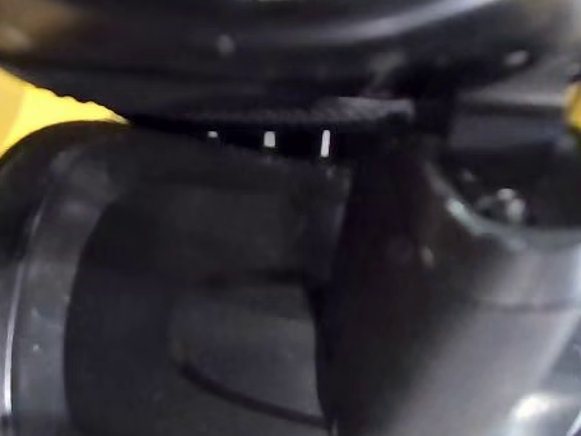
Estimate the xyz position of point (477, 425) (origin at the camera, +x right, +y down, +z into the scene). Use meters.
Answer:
(0.031, 0.035, 0.066)

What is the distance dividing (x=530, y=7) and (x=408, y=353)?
0.053 meters

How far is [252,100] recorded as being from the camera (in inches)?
2.55

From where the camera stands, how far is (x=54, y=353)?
0.096 meters

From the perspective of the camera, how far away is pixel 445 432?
66mm

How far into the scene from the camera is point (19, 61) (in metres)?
0.057

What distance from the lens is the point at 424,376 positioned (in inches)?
2.60

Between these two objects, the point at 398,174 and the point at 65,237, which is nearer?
the point at 398,174

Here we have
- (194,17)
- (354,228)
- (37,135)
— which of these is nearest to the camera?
(194,17)

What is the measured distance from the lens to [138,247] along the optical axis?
99mm

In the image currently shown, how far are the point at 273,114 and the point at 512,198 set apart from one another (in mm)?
41

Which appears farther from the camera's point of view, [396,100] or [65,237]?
[65,237]

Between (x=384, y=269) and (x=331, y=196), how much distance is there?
3.7 centimetres

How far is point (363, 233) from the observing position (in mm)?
74

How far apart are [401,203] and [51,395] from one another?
9.9 cm

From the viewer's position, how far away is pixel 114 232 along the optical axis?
99 mm

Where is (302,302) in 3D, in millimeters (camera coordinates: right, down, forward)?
(3, 22, 99)

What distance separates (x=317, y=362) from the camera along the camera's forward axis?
94 millimetres

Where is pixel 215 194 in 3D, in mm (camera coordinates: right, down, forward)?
(-20, -6, 99)

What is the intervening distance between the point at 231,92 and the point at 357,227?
1.38 inches

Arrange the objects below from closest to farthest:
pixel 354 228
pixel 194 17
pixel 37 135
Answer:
pixel 194 17 → pixel 354 228 → pixel 37 135

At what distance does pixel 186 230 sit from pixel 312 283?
0.036 meters

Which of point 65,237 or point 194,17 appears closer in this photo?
point 194,17
